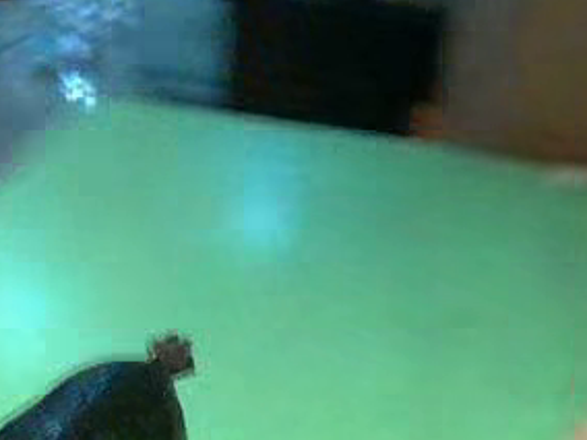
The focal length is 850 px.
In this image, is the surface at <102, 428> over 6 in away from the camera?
No

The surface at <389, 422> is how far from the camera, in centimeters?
28.8 cm

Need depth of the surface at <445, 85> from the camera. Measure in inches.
33.1 in

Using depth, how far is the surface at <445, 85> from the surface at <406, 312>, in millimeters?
516 mm

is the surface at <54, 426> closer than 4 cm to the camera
No

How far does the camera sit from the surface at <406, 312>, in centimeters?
36.7 cm

